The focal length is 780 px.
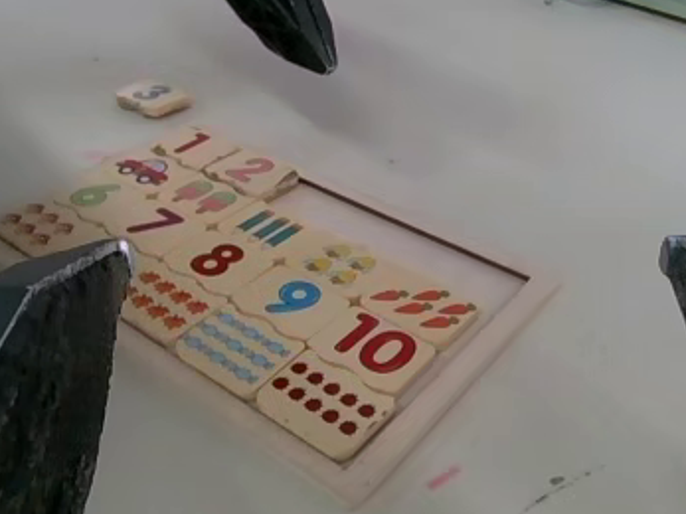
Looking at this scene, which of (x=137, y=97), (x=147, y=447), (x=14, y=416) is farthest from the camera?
(x=137, y=97)

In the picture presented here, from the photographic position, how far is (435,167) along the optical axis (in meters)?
0.36

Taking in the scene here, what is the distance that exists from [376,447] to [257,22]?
192 millimetres

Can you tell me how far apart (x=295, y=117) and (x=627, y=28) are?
0.26 m

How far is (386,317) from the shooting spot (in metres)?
0.27

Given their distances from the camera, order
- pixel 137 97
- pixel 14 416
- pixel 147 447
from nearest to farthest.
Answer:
pixel 14 416, pixel 147 447, pixel 137 97

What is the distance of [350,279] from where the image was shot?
0.28m

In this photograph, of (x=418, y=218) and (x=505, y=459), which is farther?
(x=418, y=218)

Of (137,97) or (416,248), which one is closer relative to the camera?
(416,248)

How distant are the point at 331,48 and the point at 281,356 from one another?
143 mm

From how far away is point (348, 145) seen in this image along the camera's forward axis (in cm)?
37.3

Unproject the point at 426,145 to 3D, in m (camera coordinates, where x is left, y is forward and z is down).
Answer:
(-0.040, 0.374, -0.054)

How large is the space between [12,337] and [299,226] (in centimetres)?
24.1

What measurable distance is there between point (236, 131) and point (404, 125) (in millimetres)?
85

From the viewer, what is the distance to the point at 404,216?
12.64 inches

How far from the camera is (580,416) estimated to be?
0.782 ft

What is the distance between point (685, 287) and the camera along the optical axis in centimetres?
9.6

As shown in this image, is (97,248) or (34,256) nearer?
(97,248)

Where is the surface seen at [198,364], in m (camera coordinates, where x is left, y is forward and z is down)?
(0.046, 0.247, 0.034)

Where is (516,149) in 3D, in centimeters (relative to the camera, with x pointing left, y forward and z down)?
(-8.3, 37.1, -5.2)

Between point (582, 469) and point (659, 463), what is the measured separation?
0.02m

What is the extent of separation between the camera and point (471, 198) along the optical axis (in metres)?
0.34

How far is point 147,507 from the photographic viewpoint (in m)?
0.21
